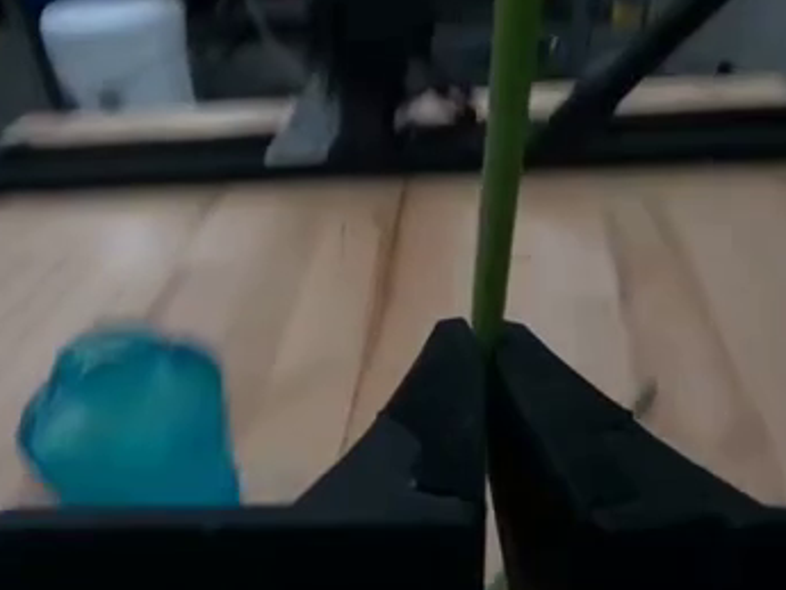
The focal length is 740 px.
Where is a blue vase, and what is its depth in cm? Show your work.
Pixel: (126, 420)
Endpoints: (24, 415), (226, 418)
Apparent size = √((226 − 24)² + (418 − 415)²) = 202 px
Actual size ≈ 6.7 cm
Depth = focal length × actual size ÷ apparent size = 740 × 6.7 ÷ 202 = 24.5 cm
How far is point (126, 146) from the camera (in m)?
0.64
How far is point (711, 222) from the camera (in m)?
0.47
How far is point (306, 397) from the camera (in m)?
0.36
